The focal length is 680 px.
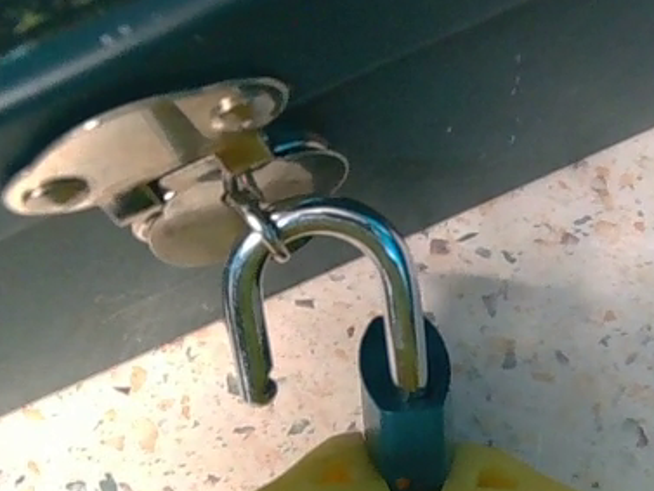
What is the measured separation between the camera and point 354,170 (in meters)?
0.085

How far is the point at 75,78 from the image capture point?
54 millimetres

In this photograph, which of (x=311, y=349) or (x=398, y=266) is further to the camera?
(x=311, y=349)

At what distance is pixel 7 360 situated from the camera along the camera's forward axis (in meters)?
0.101

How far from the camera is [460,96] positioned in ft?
0.256

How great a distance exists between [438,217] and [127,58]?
0.066 meters

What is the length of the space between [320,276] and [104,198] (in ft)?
0.178

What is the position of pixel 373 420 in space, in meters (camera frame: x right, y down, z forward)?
(0.006, 0.021, 0.081)

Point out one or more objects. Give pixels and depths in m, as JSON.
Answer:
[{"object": "box", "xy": [549, 18], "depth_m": 0.069}]

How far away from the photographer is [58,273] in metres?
0.083

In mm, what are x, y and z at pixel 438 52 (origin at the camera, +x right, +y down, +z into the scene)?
(11, -20, 68)

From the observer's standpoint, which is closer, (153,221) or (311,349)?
(153,221)

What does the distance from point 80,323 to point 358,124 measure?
5.0 centimetres

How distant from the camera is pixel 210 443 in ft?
0.375

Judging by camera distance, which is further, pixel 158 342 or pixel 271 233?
pixel 158 342

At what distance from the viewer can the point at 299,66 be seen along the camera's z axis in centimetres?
6.1

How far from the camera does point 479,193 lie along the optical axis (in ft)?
0.350
